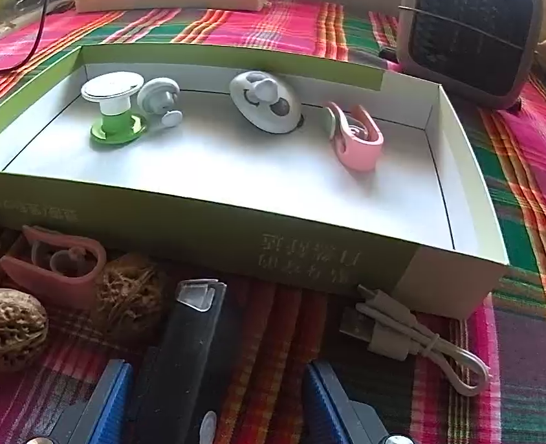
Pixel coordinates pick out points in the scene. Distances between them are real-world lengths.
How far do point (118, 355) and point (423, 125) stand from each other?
0.222 m

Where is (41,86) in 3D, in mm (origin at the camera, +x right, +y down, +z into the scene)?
(-136, -87, 202)

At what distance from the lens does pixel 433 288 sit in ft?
0.443

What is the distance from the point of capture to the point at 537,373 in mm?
131

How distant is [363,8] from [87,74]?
1.409ft

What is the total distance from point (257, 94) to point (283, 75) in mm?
35

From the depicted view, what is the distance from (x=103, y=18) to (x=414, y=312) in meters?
0.475

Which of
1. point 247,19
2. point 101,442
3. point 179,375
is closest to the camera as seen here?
point 101,442

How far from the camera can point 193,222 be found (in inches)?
5.20

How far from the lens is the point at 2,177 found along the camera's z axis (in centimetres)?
13.1

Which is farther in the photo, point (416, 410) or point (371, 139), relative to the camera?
point (371, 139)

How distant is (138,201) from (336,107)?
13.2cm

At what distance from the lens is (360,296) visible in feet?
0.474

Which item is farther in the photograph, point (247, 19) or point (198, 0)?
point (198, 0)

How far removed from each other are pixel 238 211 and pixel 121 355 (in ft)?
0.204

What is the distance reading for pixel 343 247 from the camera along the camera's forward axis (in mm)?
129

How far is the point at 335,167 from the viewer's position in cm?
20.5

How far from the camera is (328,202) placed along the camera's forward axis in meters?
0.185

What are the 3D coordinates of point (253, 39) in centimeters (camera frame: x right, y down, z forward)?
(-1.3, -16.7, 33.9)

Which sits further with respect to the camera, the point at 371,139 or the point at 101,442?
the point at 371,139

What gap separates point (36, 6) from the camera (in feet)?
1.661

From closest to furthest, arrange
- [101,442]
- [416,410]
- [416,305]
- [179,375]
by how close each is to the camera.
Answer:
[101,442] < [179,375] < [416,410] < [416,305]

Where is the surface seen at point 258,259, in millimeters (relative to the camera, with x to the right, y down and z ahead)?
(-5, 13, 140)
